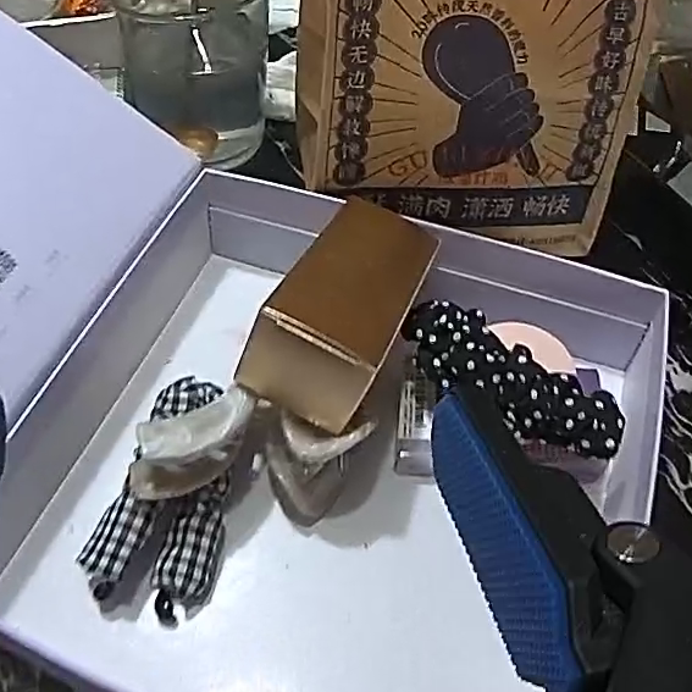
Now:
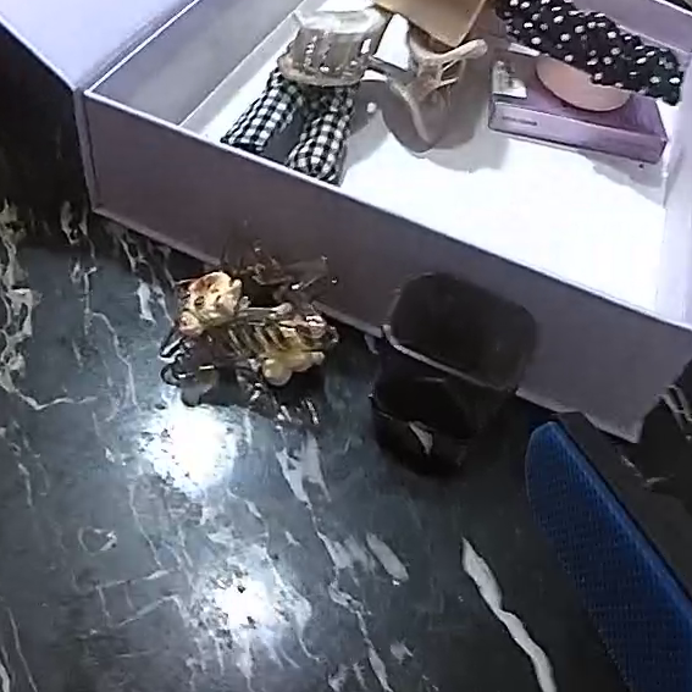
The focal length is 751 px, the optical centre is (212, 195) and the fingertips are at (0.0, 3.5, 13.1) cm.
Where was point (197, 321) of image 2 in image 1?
out of view
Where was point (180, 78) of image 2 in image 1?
[16, 504]
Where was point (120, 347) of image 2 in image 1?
out of view
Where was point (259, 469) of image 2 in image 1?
out of view
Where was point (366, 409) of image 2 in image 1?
out of view
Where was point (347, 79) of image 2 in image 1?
[212, 475]
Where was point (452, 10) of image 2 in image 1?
[333, 390]
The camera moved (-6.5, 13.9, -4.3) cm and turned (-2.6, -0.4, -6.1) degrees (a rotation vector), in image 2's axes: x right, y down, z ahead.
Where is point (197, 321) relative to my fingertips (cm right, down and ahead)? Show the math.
Match in image 1: out of view, so can't triangulate
Depth: about 22.8 cm
Right of the camera = (x - centre x) * depth / focal length = (197 - 212) * 22.8 / 751 = -0.5 cm
Down from the camera = (y - centre y) * depth / focal length = (321 - 195) * 22.8 / 751 = 3.8 cm
From the fingertips = (right, down, depth) - fingertips = (-0.5, 3.8, 22.8) - (0.0, 3.5, 13.1) = (-0.5, 0.3, 9.7) cm
Between the fingers? no
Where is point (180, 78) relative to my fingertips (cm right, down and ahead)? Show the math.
Match in image 1: (16, 504)
Lens distortion: large, but it has little effect on this depth
With the camera's turn undone = (16, 504) rotated by (2.6, 0.4, 6.1) degrees = (-5, 443)
Disparity in y = 443 - 78 = 365 px
Pixels from centre = 443 - 195 = 248 px
Depth = (focal length * move down - pixels from centre * move ahead) / disparity = (751 * 13.9 - 248 * (-4.3)) / 365 = (10438.9 - (-1066.4)) / 365 = 11505.3 / 365 = 31.5 cm
Right of the camera = (x - centre x) * depth / focal length = (180 - 212) * 31.5 / 751 = -1.3 cm
Down from the camera = (y - centre y) * depth / focal length = (78 - 195) * 31.5 / 751 = -4.9 cm
From the fingertips = (right, down, depth) - fingertips = (-1.3, -4.9, 31.5) - (0.0, 3.5, 13.1) = (-1.3, -8.4, 18.4) cm
Between the fingers? no
